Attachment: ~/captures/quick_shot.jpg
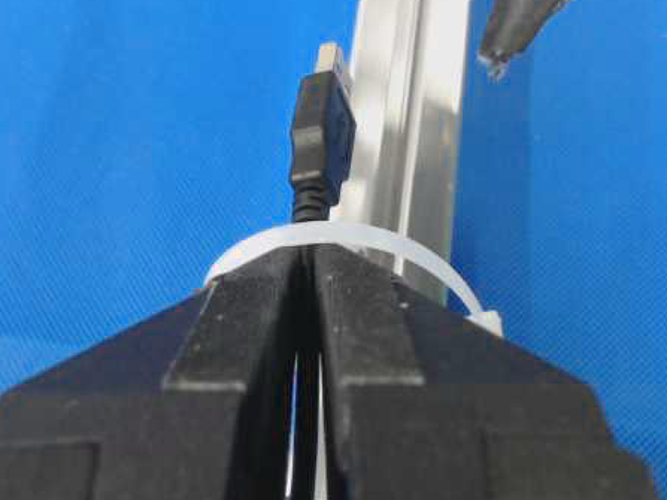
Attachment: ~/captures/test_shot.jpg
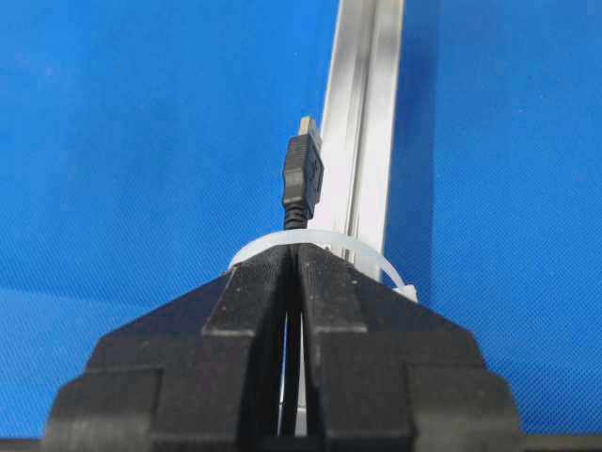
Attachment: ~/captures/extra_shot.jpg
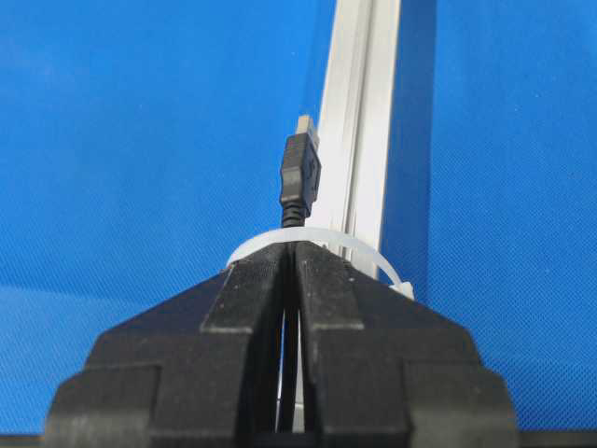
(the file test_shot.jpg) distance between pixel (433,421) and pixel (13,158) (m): 0.254
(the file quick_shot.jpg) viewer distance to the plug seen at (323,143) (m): 0.167
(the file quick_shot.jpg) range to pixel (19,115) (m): 0.268
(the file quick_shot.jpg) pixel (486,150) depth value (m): 0.267
